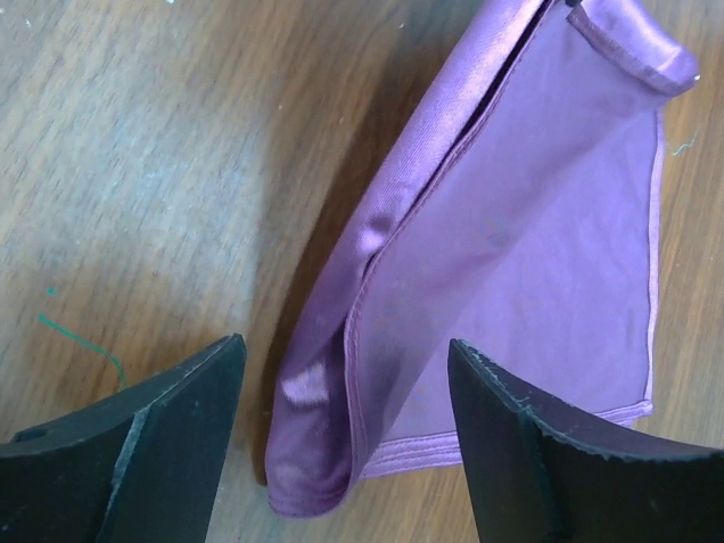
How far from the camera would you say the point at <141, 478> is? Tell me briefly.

The point at <141, 478> has a depth from the camera of 8.1 centimeters.

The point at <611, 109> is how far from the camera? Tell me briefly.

The point at <611, 109> has a depth from the camera of 25.1 centimeters.

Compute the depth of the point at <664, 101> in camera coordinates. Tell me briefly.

In camera coordinates, the point at <664, 101> has a depth of 27.9 centimeters.

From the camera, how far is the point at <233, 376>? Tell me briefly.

From where the picture was taken, the point at <233, 376> is about 13.7 centimeters away.

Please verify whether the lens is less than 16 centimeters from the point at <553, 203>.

no

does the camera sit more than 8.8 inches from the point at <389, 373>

no

